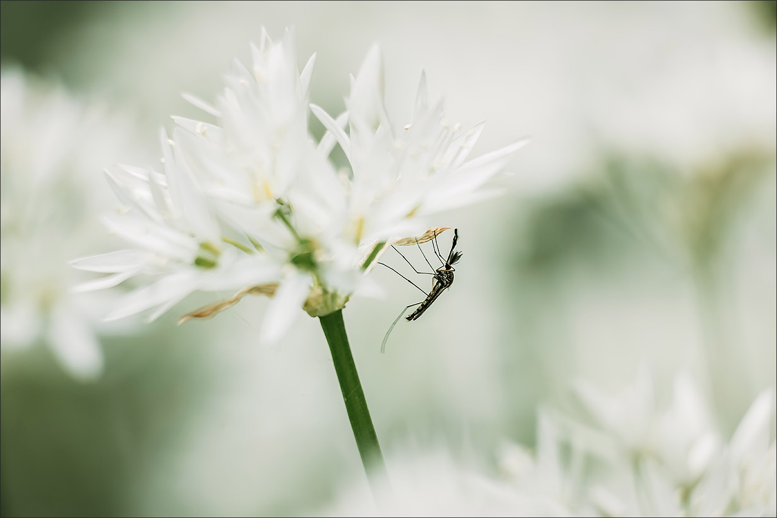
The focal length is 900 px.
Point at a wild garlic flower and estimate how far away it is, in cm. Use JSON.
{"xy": [285, 194], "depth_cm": 9.0}
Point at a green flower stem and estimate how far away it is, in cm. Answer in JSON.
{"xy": [354, 400], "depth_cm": 8.8}
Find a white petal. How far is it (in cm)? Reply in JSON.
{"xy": [155, 294], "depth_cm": 8.7}
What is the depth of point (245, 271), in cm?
8.3
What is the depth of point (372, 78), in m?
0.099
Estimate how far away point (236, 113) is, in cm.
9.4
